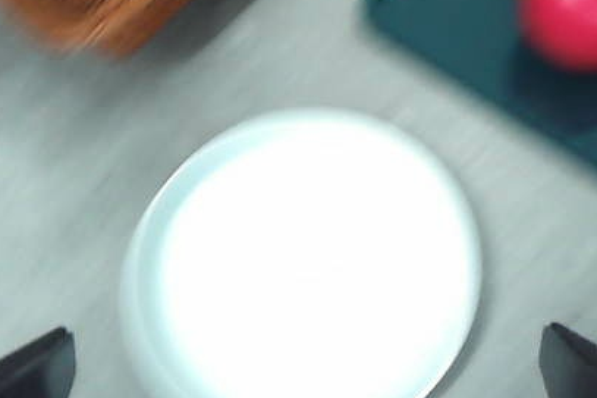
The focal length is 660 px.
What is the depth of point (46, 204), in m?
0.412
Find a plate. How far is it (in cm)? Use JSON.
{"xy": [301, 285], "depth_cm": 36.2}
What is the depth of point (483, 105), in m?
0.390
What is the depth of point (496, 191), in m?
0.369
